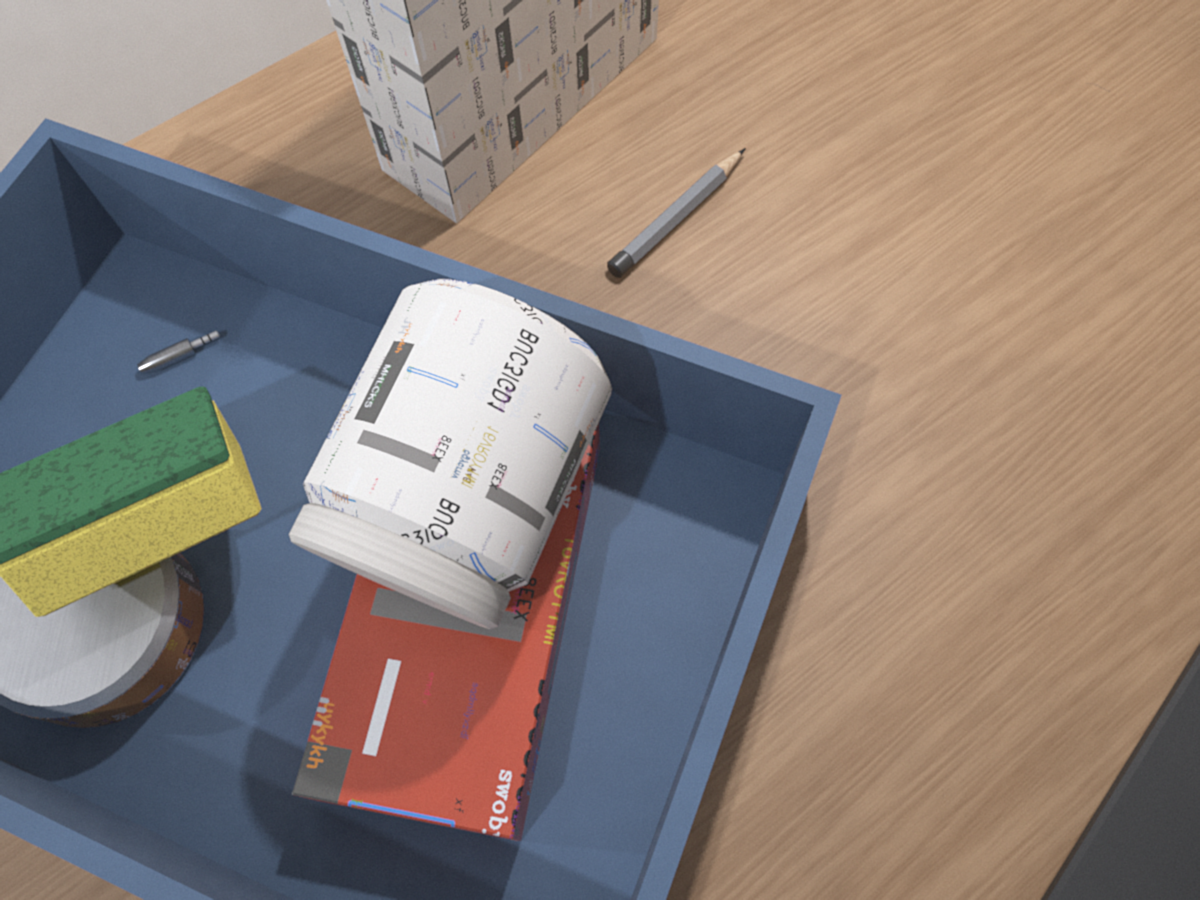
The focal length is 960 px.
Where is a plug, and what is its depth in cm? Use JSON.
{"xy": [173, 353], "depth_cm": 46.4}
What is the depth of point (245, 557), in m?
0.43
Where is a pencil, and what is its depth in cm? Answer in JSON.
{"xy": [671, 216], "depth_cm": 49.4}
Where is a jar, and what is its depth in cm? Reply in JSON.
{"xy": [454, 449], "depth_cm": 31.2}
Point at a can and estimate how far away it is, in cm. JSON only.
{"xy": [101, 647], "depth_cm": 37.9}
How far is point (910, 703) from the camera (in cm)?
40.4
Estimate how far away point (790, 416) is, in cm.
39.3
